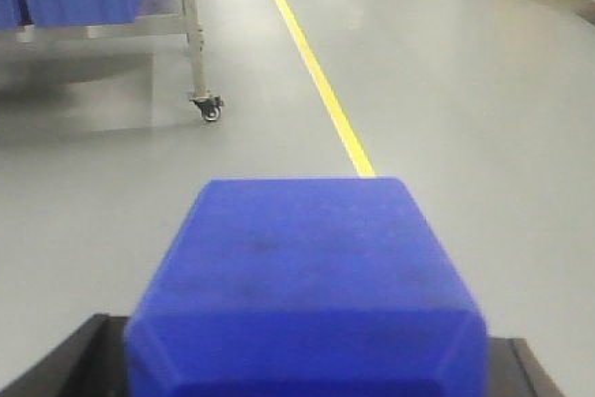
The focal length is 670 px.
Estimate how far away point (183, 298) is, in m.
0.092
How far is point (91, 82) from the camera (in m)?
2.589
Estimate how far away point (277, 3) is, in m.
3.306
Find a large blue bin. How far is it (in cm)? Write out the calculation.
Position in the image: (307, 330)
Endpoints: (131, 382), (484, 382)
Size in pixels = 484 - 131 = 353 px
Real size ~ 4.4 cm
Depth = focal length * real size / size in pixels = 670 * 4.4 / 353 = 8.4 cm
